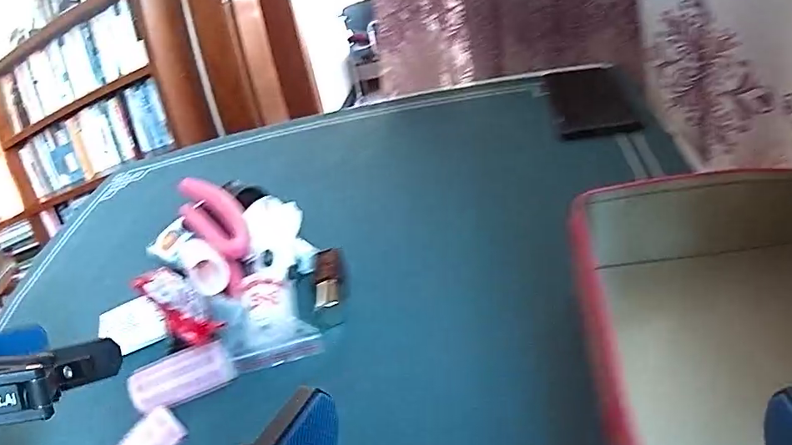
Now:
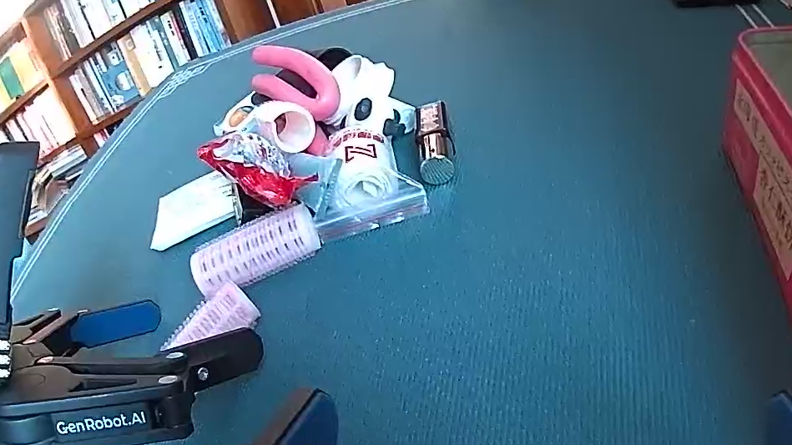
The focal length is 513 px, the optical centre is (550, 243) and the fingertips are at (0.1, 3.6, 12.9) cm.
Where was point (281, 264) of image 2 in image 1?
[202, 390]
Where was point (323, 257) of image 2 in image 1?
[236, 387]
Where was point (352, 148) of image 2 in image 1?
[259, 294]
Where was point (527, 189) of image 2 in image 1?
[403, 333]
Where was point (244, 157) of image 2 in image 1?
[170, 298]
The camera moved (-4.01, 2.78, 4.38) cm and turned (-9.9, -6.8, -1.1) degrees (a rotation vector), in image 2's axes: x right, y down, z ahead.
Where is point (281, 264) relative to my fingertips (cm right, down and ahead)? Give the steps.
In image 1: (202, 390)
Lens distortion: too large to triangulate
Estimated depth ≈ 23.7 cm
Right of the camera ≈ -13.8 cm
Down from the camera ≈ 1.1 cm
From the fingertips = (right, down, depth) - fingertips = (-13.8, 1.1, 23.7) - (0.1, 3.6, 12.9) = (-13.9, -2.5, 10.8) cm
Between the fingers? no
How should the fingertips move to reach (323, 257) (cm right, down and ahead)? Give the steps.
In image 1: (236, 387)
Lens distortion: too large to triangulate
Estimated depth ≈ 24.7 cm
Right of the camera ≈ -11.8 cm
Down from the camera ≈ 0.7 cm
From the fingertips = (right, down, depth) - fingertips = (-11.8, 0.7, 24.7) - (0.1, 3.6, 12.9) = (-11.9, -2.9, 11.8) cm
Between the fingers? no
